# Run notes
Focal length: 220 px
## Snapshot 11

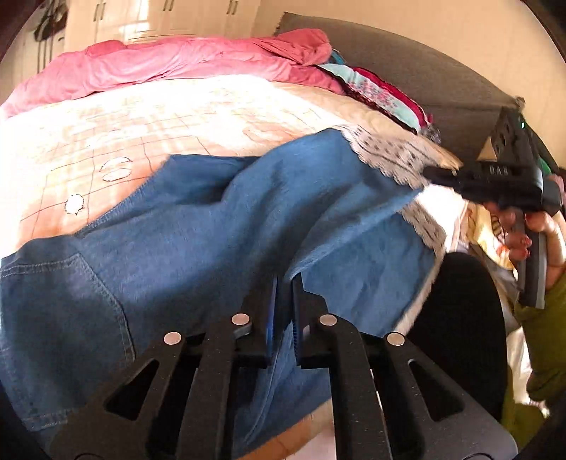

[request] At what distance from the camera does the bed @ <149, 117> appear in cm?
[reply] Roughly 29.3 centimetres.
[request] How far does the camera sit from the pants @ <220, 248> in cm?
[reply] I'd estimate 14.0 centimetres.
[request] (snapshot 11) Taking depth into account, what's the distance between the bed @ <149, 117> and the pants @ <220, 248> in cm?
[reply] Looks like 31.8 centimetres.
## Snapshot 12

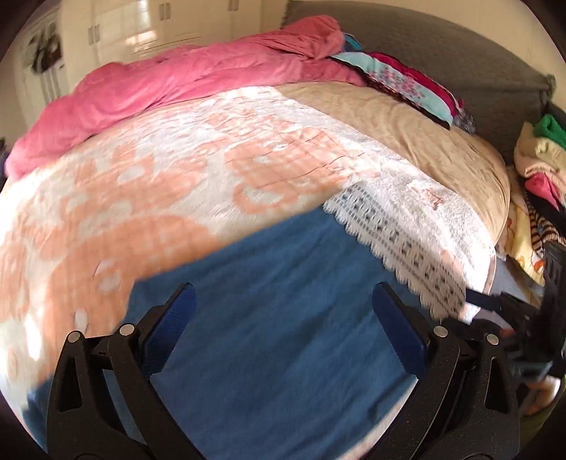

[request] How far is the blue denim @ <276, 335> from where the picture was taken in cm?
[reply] Depth: 15.9 centimetres.
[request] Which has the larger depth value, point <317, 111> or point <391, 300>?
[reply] It would be point <317, 111>.
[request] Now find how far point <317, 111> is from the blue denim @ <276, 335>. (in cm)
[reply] That's roughly 51.5 centimetres.
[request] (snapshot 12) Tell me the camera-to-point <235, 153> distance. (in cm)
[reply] Its depth is about 34.5 centimetres.
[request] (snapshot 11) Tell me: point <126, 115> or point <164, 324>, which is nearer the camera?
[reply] Point <164, 324>, it seems.
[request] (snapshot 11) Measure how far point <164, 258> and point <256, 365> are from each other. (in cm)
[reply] Straight line: 9.0 centimetres.
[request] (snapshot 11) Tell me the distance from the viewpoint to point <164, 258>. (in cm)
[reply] I'd estimate 11.8 centimetres.
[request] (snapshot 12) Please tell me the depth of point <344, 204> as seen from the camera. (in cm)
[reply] Approximately 24.8 centimetres.
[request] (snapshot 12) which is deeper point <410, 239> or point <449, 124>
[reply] I'd go with point <449, 124>.
